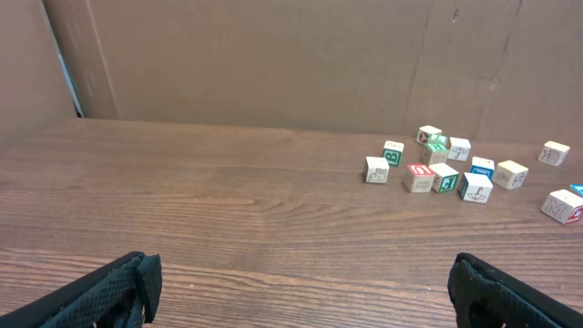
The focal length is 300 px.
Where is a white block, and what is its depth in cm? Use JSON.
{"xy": [377, 165], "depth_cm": 43.1}
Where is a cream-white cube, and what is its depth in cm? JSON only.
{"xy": [556, 150], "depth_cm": 49.2}
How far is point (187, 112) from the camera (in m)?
0.644
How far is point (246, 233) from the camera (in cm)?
34.8
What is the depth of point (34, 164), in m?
0.476
